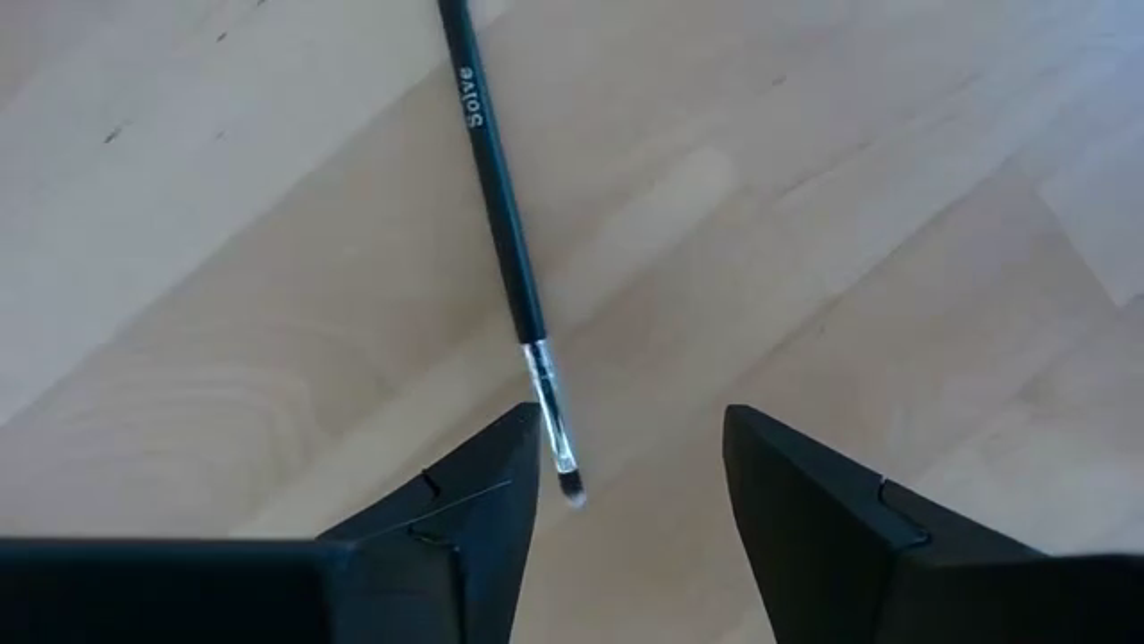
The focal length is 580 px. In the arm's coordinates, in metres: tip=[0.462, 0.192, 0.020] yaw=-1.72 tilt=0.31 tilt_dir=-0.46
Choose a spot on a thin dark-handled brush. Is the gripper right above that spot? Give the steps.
Thin dark-handled brush: pixel (503, 211)
Where the gripper would land: (614, 408)
Error right in the image ≈ -0.024 m
Error up in the image ≈ 0.043 m
Image right, in the arm's axes = (cos(yaw), sin(yaw)) = (cos(-1.72), sin(-1.72)) = (-0.149, -0.989)
Image up, in the arm's axes = (-sin(yaw), cos(yaw)) = (0.989, -0.149)
Move = error right × image right + error up × image up = -0.024 × (-0.149, -0.989) + 0.043 × (0.989, -0.149) = (0.046, 0.017) m
Target = tip + move = (0.462, 0.192) + (0.046, 0.017) = (0.508, 0.209) m
Distance to move = √(0.046² + 0.017²) = 0.049 m
Lined up (within 0.02 m)? 0.049 ≥ 0.02, so no
